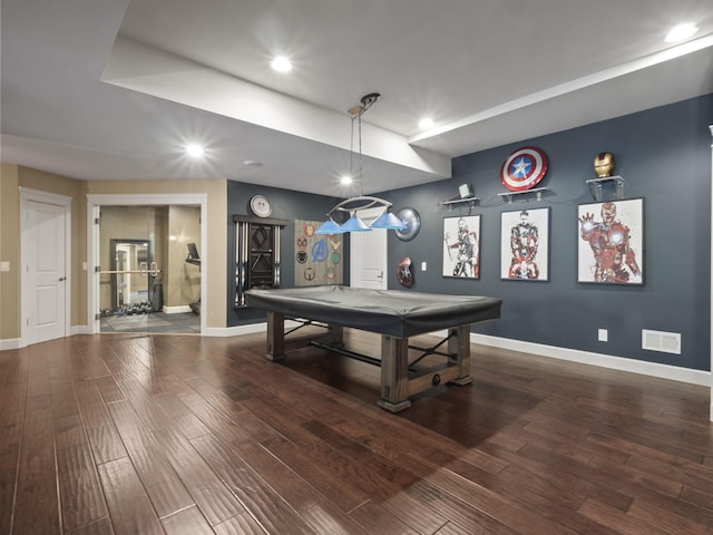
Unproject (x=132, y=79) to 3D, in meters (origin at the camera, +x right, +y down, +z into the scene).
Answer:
(-1.66, -1.38, 2.58)

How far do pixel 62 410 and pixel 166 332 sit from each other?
3071 mm

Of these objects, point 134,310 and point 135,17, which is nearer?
point 135,17

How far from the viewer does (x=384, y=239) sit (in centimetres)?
640

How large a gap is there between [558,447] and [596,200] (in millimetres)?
2900

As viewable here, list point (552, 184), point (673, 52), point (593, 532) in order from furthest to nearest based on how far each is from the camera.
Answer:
point (552, 184)
point (673, 52)
point (593, 532)

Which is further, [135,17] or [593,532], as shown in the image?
[135,17]

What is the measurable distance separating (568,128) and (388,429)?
154 inches

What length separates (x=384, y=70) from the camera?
3014 millimetres

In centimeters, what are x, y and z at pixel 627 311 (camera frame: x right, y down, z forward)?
(288, 47, 371)

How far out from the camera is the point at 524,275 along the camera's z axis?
450 centimetres

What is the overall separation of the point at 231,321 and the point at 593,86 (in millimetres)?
5372

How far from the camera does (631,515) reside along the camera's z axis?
63.6 inches

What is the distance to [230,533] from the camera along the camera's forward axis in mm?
1506

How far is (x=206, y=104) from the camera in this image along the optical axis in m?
2.95

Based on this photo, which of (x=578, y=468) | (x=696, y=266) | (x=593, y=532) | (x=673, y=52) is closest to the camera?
(x=593, y=532)

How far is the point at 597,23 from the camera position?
2.42 meters

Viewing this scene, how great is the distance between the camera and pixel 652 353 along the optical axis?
358 cm

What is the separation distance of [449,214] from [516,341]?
206 centimetres

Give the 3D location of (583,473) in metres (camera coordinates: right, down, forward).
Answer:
(1.26, 1.14, 1.95)

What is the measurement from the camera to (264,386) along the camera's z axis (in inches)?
129

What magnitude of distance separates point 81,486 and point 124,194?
4864 millimetres
